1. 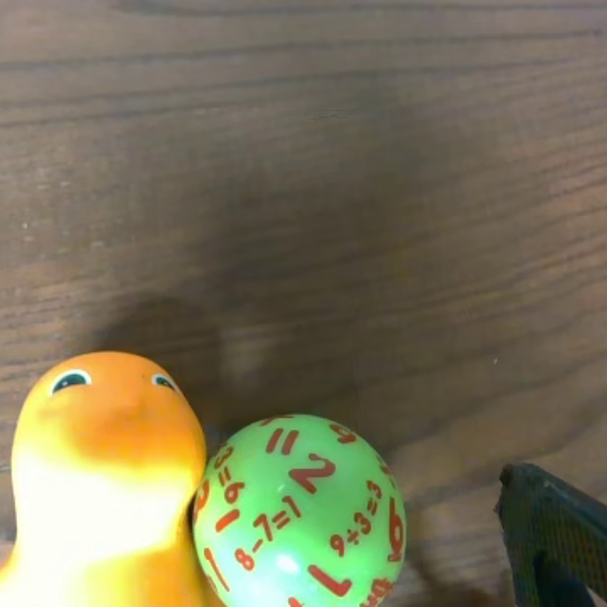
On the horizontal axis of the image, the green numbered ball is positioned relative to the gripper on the right.
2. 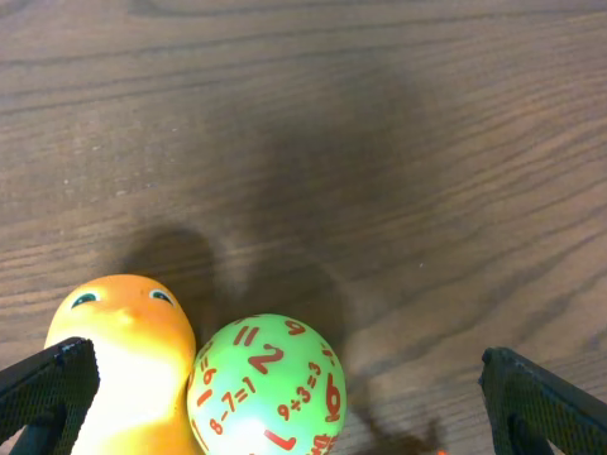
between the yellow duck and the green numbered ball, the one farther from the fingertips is the yellow duck.
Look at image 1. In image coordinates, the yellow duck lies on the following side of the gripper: left.
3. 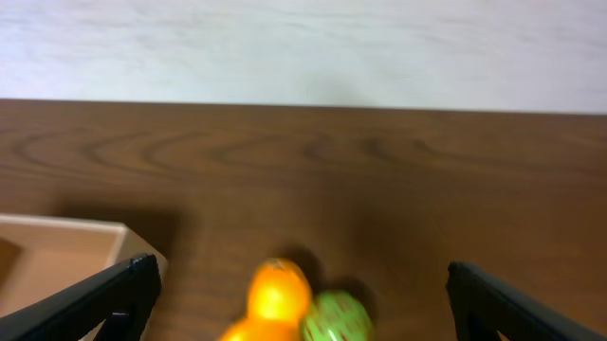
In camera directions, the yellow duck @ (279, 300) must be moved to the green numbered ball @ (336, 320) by 2in to the right, 0in down and 1in back.
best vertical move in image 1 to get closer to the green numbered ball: down
